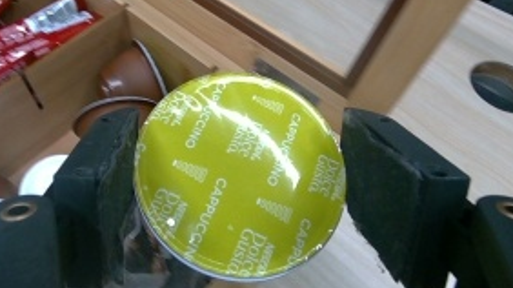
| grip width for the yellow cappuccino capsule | 4.5 centimetres. |
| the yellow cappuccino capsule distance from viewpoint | 8.0 centimetres. |
